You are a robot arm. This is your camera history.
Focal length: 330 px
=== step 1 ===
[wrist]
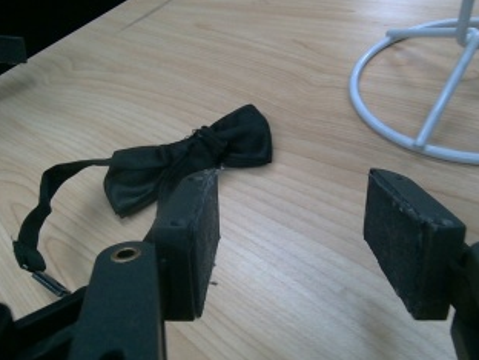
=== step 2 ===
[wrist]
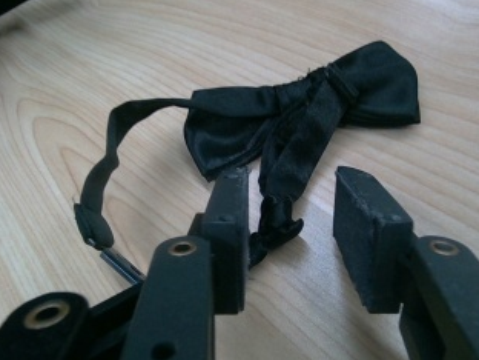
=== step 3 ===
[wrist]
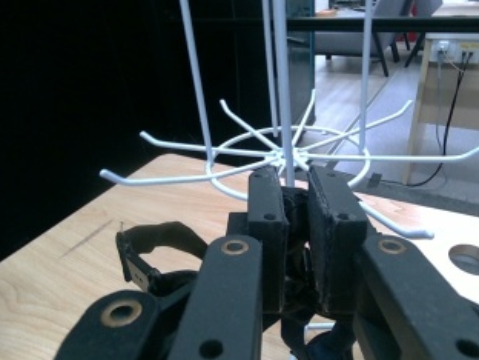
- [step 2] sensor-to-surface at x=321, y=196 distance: 12.2 cm.
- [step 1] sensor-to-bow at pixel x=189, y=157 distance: 18.2 cm.
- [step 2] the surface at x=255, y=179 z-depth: 13.3 cm.
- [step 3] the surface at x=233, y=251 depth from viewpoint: 7.0 cm.
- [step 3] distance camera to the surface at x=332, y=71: 310.5 cm.
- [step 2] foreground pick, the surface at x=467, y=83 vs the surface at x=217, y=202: The surface at x=217, y=202.
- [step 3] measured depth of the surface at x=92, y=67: 120.5 cm.
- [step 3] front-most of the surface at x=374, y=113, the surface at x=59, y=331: The surface at x=59, y=331.
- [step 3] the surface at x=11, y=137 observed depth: 104.9 cm.
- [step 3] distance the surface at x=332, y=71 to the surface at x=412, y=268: 333.1 cm.
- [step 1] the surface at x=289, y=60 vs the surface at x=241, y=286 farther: The surface at x=289, y=60.
